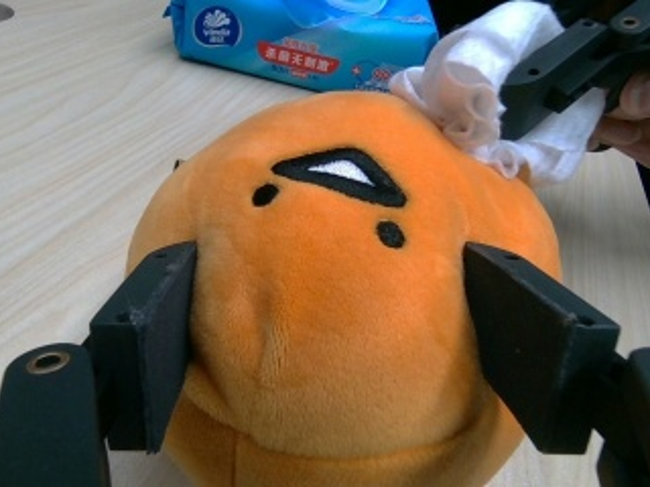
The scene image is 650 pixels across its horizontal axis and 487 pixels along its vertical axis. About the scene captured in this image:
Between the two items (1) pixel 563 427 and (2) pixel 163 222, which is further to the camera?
(2) pixel 163 222

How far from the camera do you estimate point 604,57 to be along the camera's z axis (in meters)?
0.143

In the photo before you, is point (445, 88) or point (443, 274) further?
point (445, 88)

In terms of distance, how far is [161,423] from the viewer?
0.070m

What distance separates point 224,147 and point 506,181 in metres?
0.075

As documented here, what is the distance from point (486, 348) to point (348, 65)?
28.4 cm

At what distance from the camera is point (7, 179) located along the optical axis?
20.3 centimetres

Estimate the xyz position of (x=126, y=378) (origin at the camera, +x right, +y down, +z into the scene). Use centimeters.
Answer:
(-2.9, 2.0, 6.3)

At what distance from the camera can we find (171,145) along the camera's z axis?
0.254 metres

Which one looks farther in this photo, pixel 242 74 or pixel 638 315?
pixel 242 74

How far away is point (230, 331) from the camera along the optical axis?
77 millimetres

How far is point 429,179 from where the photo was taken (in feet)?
0.314

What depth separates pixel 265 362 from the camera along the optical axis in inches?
2.87

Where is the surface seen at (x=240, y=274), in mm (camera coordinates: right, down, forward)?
(-16, 6, 81)

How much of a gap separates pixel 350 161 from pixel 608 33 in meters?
0.103

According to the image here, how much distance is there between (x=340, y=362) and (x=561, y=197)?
0.294 metres

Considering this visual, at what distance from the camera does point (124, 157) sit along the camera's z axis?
23.6cm

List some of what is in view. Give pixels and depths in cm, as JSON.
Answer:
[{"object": "wipe", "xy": [472, 86], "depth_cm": 11.8}]
